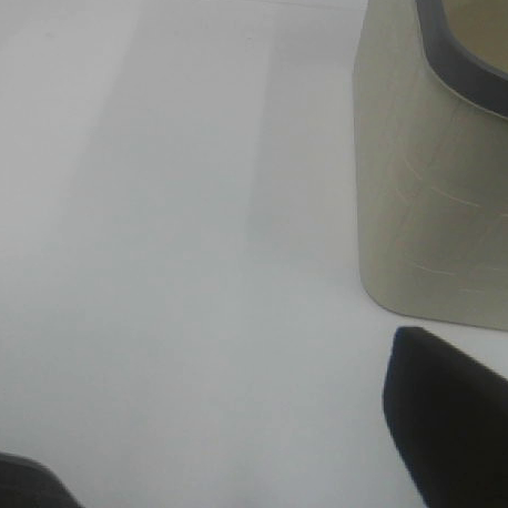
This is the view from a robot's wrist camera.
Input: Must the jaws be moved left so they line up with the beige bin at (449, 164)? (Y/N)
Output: N.
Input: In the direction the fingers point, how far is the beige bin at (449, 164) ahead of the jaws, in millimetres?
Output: Around 177 millimetres to go.
